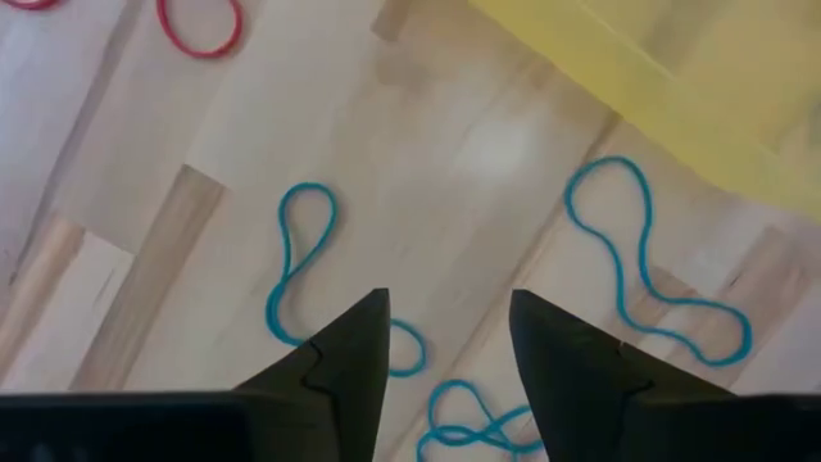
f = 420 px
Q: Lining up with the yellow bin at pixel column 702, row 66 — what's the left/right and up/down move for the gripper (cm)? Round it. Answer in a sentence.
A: Translate 12 centimetres right and 6 centimetres up.
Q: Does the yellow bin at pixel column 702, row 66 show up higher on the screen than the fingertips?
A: Yes.
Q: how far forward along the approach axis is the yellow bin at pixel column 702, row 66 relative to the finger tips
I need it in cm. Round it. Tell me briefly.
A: Around 11 centimetres to go.
